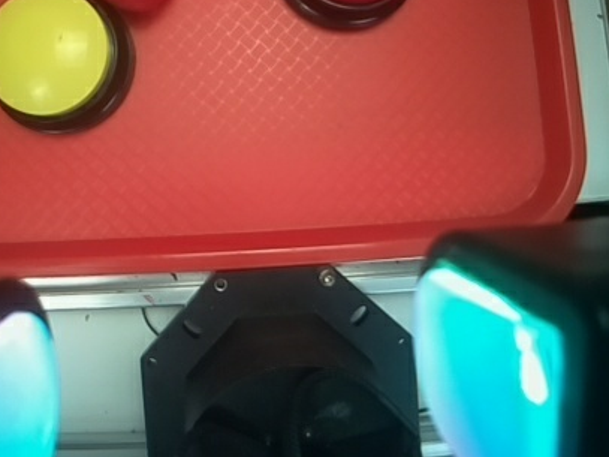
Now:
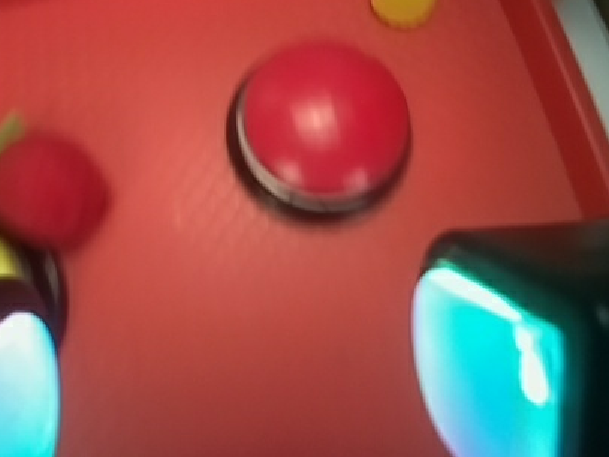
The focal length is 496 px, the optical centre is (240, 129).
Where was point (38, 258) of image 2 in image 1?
[120, 27]
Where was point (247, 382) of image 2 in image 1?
[266, 136]
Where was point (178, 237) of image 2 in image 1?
[226, 26]
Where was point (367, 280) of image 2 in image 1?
[364, 77]
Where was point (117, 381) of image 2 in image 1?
[169, 124]
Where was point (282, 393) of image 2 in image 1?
[290, 146]
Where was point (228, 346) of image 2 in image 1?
[255, 109]
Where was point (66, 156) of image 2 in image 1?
out of view
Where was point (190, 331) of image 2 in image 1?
[228, 95]
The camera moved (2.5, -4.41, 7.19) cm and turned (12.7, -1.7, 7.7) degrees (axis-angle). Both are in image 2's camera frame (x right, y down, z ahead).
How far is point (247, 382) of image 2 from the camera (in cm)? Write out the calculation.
Same point in image 1: (266, 136)
Lens distortion: small
Without the rotation = (266, 136) rotated by (-12.7, 1.7, -7.7) degrees = (290, 243)
Parallax in y = 243 - 382 = -139 px
Pixels from centre = 243 - 129 = 114 px
Depth = (focal length · move down - pixels from centre · move ahead) / parallax = (496 · (-4.41) - 114 · 7.19) / (-139) = (-2187.36 - 819.66) / (-139) = -3007.02 / (-139) = 21.6 cm
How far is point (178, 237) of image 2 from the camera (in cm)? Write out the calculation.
Same point in image 1: (226, 26)
Lens distortion: small
Without the rotation = (226, 26) rotated by (-12.7, 1.7, -7.7) degrees = (235, 139)
Parallax in y = 139 - 237 = -98 px
Pixels from centre = 139 - 129 = 10 px
Depth = (focal length · move down - pixels from centre · move ahead) / parallax = (496 · (-4.41) - 10 · 7.19) / (-98) = (-2187.36 - 71.9) / (-98) = -2259.26 / (-98) = 23.1 cm
